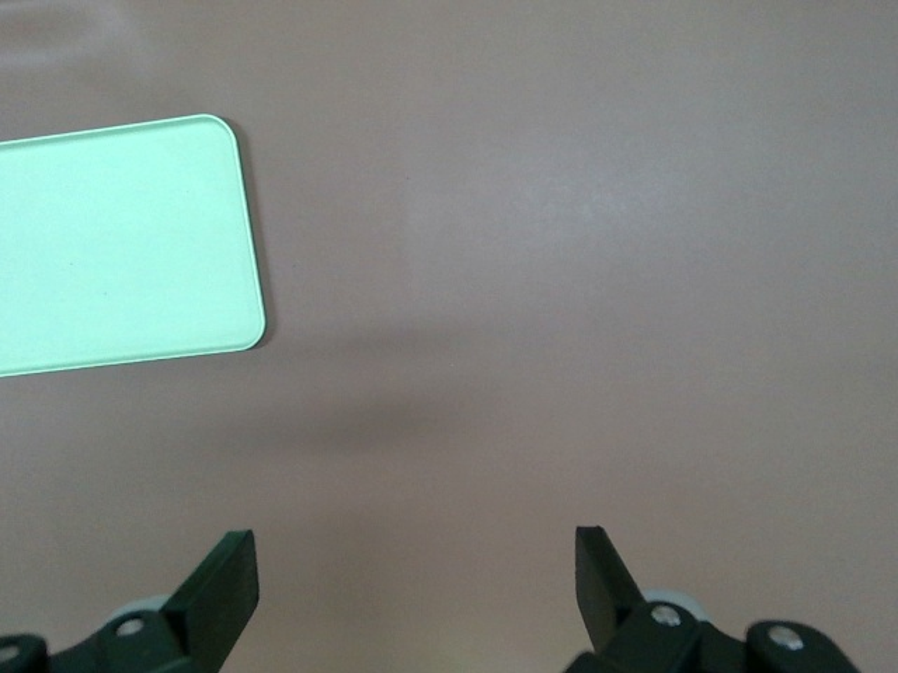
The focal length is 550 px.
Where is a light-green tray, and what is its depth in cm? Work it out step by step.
Position in the image: (129, 258)
Edges: (109, 127), (134, 360)
Apparent span = sqrt((134 - 109)**2 + (360 - 127)**2) = 234 px
Actual span ~ 26.7 cm
Depth = focal length * actual span / apparent span = 550 * 26.7 / 234 = 62.8 cm
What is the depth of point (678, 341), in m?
0.61
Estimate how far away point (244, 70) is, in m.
0.59
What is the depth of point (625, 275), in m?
0.60
